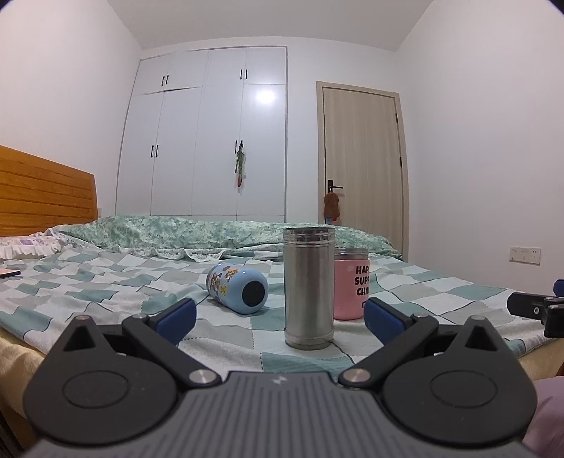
- The steel cup at [309, 287] — depth?
- approx. 30 cm
- Checking: how far is the spot at pixel [353, 131] from my camera right now?
- approx. 238 cm
- I'm trying to tell which is farther from the camera, the bed at [106, 292] or the spot at pixel [429, 94].
- the spot at pixel [429, 94]
- How far are the steel cup at [309, 287] and the bed at [106, 292] from each other?
- approx. 40 cm
- Estimate the real-world distance between the spot at pixel [429, 94] and the spot at pixel [465, 186].
- approx. 97 cm
